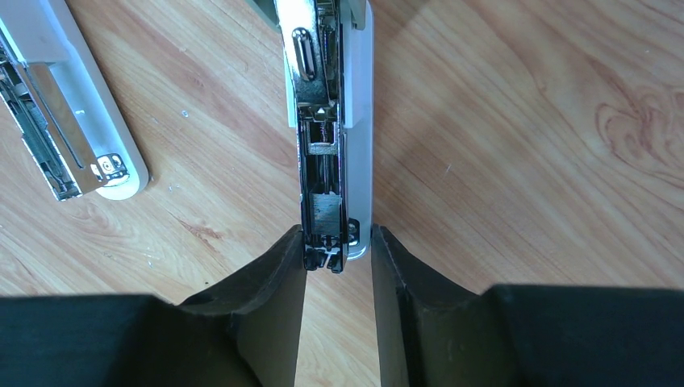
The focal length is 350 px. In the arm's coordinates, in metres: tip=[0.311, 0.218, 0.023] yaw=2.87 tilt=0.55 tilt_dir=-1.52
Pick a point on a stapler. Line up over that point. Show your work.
Stapler: pixel (58, 98)
Spot straight below the gripper: (324, 233)
Offset right in the image ≈ -0.105 m
Offset up in the image ≈ 0.057 m
Image right, in the arm's axes = (cos(yaw), sin(yaw)) = (cos(2.87), sin(2.87)) = (-0.963, 0.268)
Image up, in the arm's axes = (-sin(yaw), cos(yaw)) = (-0.268, -0.963)
Move = offset right * image right + offset up * image up = -0.105 * (-0.963, 0.268) + 0.057 * (-0.268, -0.963) = (0.086, -0.083) m
Goal = tip + move = (0.311, 0.218) + (0.086, -0.083) = (0.397, 0.135) m
Distance to move = sqrt(0.086^2 + (-0.083)^2) = 0.120 m
Lined up to begin with (within 0.02 m)? 0.120 >= 0.02, so no
